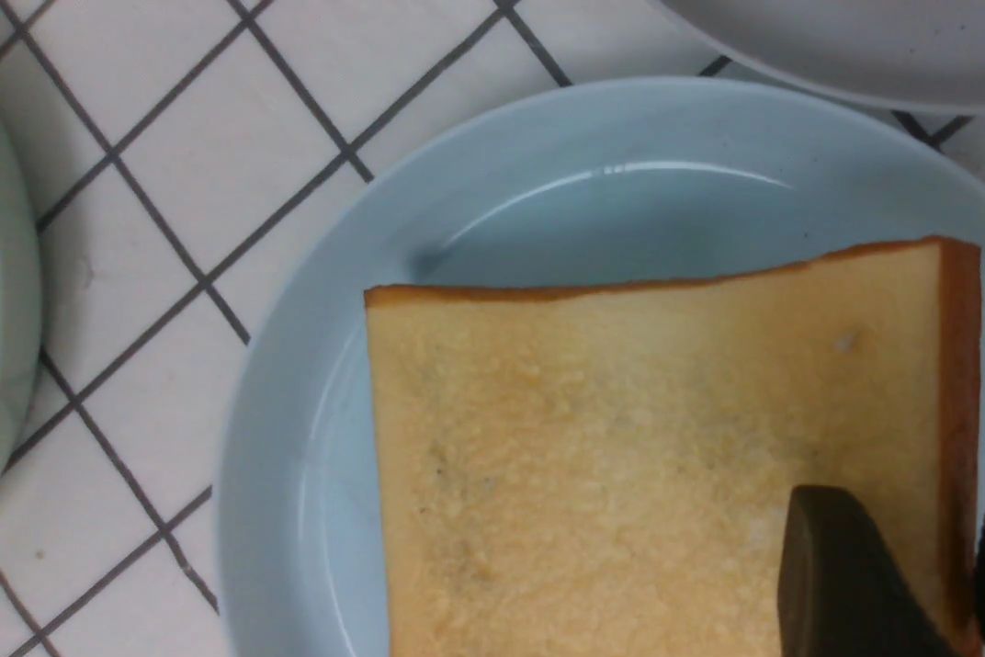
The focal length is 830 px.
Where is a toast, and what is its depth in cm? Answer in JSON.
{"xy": [610, 419], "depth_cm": 13.6}
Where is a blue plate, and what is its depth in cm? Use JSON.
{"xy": [672, 177], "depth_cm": 17.6}
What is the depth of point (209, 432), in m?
0.20
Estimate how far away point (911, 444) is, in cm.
11.9
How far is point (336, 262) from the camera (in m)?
0.19
